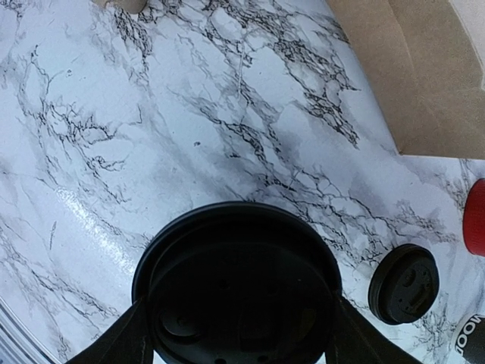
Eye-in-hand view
Query: If the gripper moves 1.6 inches in the direction it points, is it still short of the lid at (405, 283), or not?
Result: yep
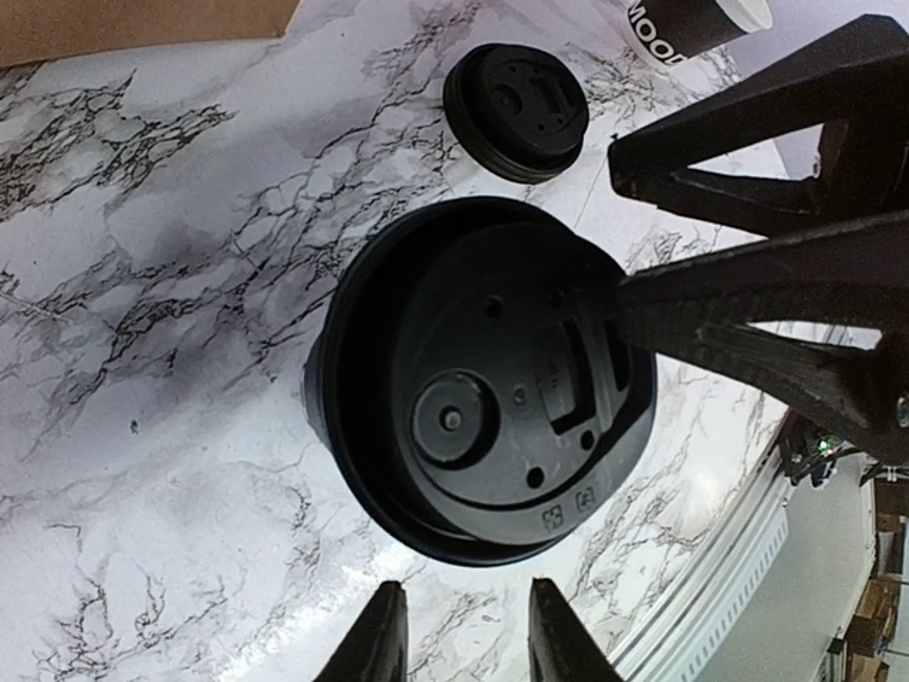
Query: If the gripper moves 20 inches in the direction it points, is it still short of the cup, or not?
Result: nope
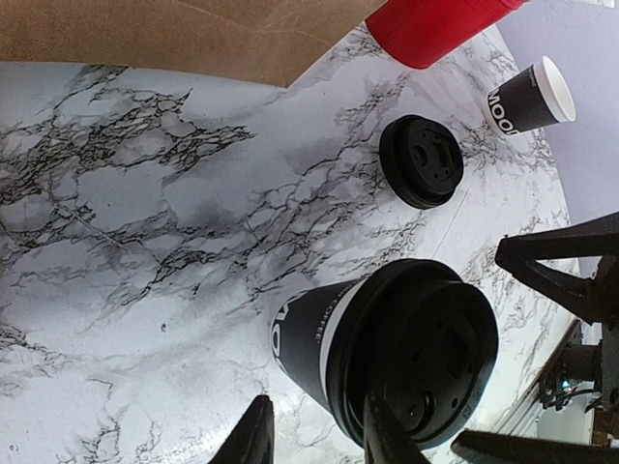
Query: If the gripper moves 20 inches in the direction it points, is it still short of the black lid at (422, 164), or not?
Result: nope
